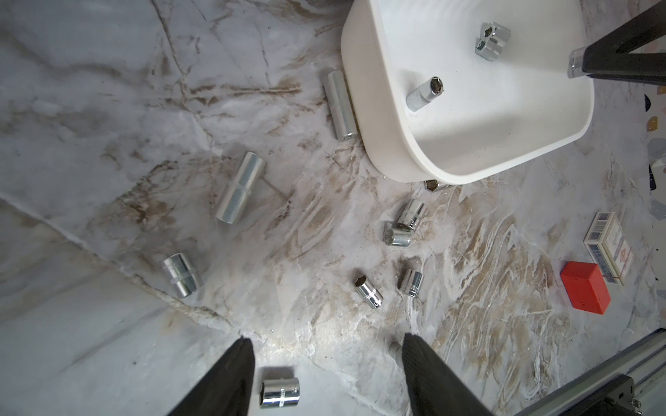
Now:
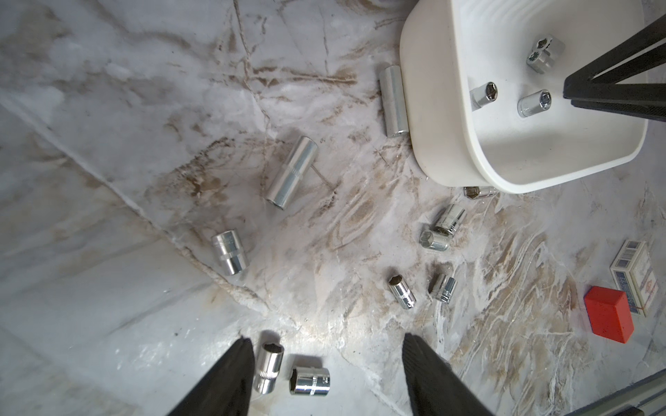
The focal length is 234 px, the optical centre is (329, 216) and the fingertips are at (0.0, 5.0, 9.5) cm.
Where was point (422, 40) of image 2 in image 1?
[357, 44]
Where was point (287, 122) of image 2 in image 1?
[232, 138]
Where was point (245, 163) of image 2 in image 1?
[191, 184]
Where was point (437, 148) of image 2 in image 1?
[384, 148]
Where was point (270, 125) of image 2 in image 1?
[213, 143]
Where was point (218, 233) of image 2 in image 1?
[168, 257]
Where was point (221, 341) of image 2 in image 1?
[183, 364]
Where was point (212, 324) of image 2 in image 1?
[172, 348]
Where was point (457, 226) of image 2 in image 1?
[418, 220]
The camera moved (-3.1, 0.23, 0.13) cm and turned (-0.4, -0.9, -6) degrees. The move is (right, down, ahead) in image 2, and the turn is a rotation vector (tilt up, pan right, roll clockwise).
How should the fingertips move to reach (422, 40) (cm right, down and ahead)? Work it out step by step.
Same point in image 1: (357, 44)
Lens distortion: small
With the camera's turn undone = (357, 44) rotated by (0.4, 0.9, 6) degrees = (379, 45)
Shift in x = 379 - 422 = -43 px
Pixels from centre = 379 - 329 = 50 px
Depth = (focal length * move right - pixels from centre * move ahead) / shift = (234 * (-3.1) - 50 * 0.13) / (-43) = (-725.4 - 6.5) / (-43) = -731.9 / (-43) = 17.0 cm
Right of the camera: about 6.8 cm
Down from the camera: about -12.0 cm
Offset = (right, down, depth) - fingertips = (6.8, -12.0, 17.0) - (0.0, 5.0, 9.5) = (6.8, -17.0, 7.5) cm
If I closed now, would that point be between the fingertips? no
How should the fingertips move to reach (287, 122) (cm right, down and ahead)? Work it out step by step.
Same point in image 1: (232, 138)
Lens distortion: small
With the camera's turn undone = (232, 138) rotated by (0.4, 0.9, 6) degrees = (245, 127)
Shift in x = 245 - 287 = -42 px
Pixels from centre = 245 - 329 = -84 px
Depth = (focal length * move right - pixels from centre * move ahead) / shift = (234 * (-3.1) - (-84) * 0.13) / (-42) = (-725.4 - (-10.92)) / (-42) = -714.48 / (-42) = 17.0 cm
Right of the camera: about -3.0 cm
Down from the camera: about -6.4 cm
Offset = (right, down, depth) - fingertips = (-3.0, -6.4, 17.0) - (0.0, 5.0, 9.5) = (-3.0, -11.4, 7.5) cm
If I closed now, would that point be between the fingertips? no
